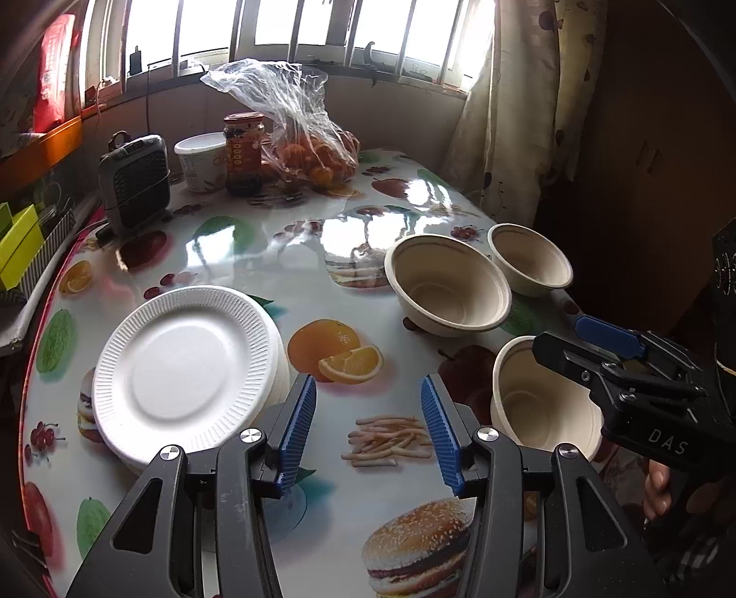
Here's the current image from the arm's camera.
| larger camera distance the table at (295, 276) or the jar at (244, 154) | the jar |
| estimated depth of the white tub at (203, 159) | 35.6 cm |
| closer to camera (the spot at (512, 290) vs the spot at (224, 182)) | the spot at (512, 290) |
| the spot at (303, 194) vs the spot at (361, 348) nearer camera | the spot at (361, 348) |
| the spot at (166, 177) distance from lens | 31.5 cm |
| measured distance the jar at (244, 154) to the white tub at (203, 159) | 7.8 cm |
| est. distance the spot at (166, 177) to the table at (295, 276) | 27.8 cm |
